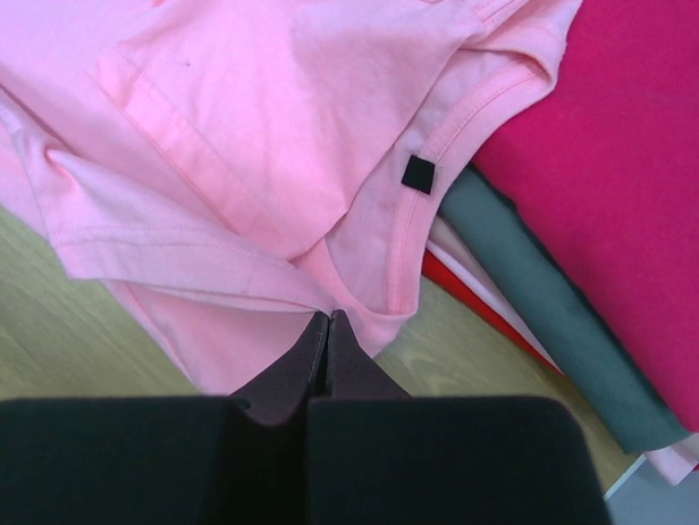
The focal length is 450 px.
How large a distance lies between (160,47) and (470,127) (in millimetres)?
190

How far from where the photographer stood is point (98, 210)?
0.683 feet

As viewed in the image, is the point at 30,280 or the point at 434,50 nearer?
the point at 434,50

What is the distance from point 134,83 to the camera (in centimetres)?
26.2

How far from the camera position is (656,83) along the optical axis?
0.20 meters

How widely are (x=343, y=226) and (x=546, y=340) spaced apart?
0.13 metres

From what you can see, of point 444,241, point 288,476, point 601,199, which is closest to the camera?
point 288,476

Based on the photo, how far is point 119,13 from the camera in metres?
0.27

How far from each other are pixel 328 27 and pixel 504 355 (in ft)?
0.72

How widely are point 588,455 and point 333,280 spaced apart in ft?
0.78

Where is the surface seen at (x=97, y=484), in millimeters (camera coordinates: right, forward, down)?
(-18, 30, 15)

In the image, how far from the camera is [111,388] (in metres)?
0.27

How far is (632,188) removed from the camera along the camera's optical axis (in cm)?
19.6

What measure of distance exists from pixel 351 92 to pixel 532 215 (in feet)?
0.38

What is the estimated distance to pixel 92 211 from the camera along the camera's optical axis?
8.21 inches

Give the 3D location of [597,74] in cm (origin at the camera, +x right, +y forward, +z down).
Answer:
(11.3, 20.2, -8.6)

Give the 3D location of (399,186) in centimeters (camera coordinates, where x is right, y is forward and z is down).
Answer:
(2.7, 23.8, -4.0)

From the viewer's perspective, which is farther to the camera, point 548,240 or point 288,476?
point 548,240

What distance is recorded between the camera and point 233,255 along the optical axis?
18.8 cm

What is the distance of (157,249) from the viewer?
195 millimetres

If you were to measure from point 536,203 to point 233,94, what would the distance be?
18.4cm

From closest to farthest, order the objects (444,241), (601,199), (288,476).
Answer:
(288,476)
(601,199)
(444,241)

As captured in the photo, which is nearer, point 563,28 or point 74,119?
point 563,28
